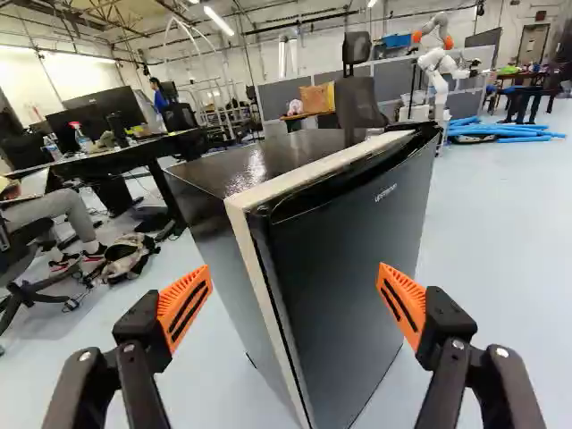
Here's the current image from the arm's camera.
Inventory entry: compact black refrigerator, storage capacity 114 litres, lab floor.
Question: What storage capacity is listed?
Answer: 114 litres

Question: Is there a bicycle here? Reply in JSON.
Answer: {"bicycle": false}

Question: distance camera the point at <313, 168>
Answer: ~31.3 cm

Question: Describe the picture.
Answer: A gripper with orange fingertips faces a small black fridge in a busy workshop or lab with desks, chairs and a robot arm behind it.

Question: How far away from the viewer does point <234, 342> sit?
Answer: ~94.1 cm

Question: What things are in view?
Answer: A black mini fridge, two orange-tipped gripper fingers, office chairs, desks, monitors, a spray bottle, a white robot arm and blue tubes are in view.

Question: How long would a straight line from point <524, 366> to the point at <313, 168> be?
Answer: ~27.5 cm

